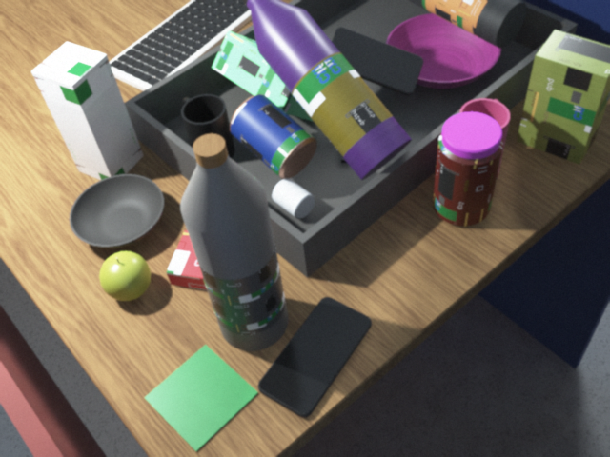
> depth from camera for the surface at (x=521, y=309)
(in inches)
Approximately 71.2 inches.
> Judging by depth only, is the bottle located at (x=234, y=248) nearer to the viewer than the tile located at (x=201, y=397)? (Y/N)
Y.
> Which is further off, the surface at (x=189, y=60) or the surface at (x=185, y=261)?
The surface at (x=189, y=60).
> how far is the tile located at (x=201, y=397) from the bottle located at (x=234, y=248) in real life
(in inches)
Approximately 8.9 inches.
